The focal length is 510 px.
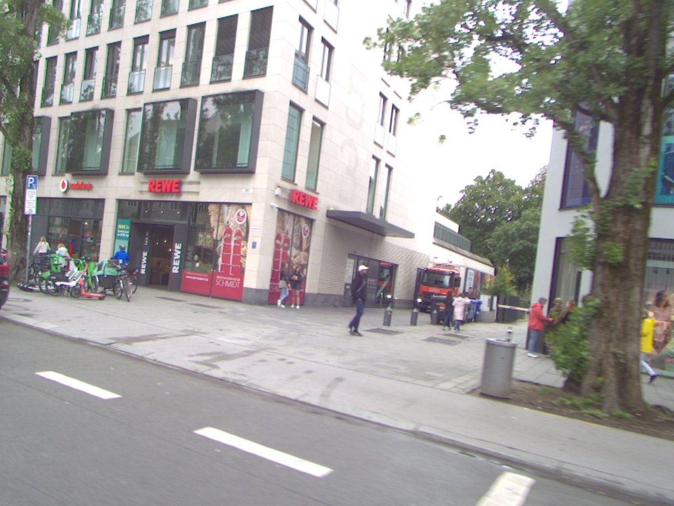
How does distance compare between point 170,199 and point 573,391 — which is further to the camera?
point 170,199

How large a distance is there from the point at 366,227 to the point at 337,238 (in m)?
3.28

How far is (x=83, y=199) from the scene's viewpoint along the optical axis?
2657 cm

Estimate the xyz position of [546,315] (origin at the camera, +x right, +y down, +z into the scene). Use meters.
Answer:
(5.87, 1.71, 14.57)

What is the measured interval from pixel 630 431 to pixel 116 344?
800cm

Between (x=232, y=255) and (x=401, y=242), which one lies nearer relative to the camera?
(x=232, y=255)

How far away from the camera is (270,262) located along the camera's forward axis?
20.8m

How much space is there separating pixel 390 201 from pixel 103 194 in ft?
52.9

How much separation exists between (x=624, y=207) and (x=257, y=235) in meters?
14.5

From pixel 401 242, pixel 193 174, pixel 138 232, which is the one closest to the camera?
pixel 193 174

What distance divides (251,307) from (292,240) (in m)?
4.45

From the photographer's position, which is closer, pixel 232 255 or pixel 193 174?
pixel 232 255

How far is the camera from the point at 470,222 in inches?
2913

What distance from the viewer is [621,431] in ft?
22.0

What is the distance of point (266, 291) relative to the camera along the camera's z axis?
20694 mm

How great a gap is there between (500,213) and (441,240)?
1309 inches

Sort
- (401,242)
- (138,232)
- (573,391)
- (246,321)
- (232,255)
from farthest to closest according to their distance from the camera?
1. (401,242)
2. (138,232)
3. (232,255)
4. (246,321)
5. (573,391)

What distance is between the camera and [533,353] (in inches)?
576

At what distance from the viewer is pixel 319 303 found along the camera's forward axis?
24.6 m

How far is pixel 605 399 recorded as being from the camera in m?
7.90

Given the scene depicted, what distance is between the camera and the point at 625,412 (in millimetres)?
7565

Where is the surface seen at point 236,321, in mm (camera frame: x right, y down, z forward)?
(-2869, 1866, 14244)

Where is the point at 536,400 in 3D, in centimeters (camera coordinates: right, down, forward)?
(315, 225, 811)
